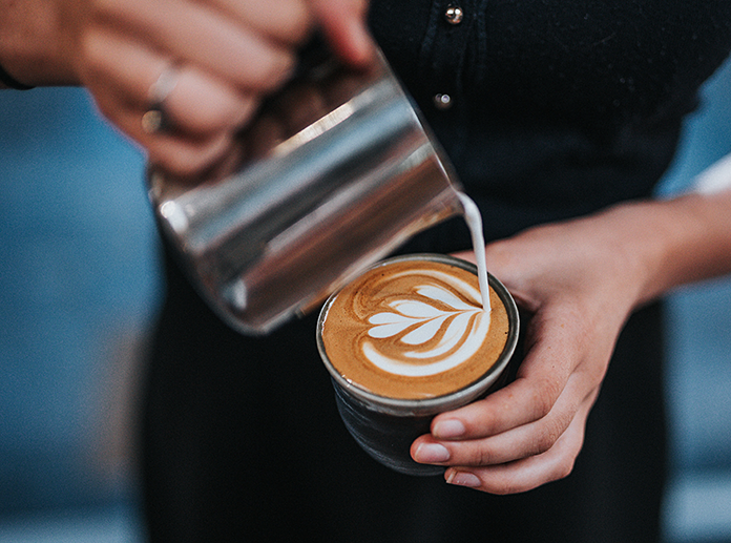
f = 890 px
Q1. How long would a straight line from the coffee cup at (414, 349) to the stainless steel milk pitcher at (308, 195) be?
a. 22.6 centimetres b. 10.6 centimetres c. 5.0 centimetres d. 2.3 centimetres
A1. b

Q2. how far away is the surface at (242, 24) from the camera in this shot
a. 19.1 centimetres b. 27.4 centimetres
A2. b

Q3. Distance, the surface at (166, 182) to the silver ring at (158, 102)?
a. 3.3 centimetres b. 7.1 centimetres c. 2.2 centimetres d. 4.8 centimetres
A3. a

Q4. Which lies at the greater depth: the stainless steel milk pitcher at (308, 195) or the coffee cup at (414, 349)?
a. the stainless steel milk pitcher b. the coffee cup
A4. b

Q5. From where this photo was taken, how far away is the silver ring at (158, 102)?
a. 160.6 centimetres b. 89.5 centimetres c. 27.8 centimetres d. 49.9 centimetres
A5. c

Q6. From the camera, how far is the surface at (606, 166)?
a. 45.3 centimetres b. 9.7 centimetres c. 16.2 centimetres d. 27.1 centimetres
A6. a

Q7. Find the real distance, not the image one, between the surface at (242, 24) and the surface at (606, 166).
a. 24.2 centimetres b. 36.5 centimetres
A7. a

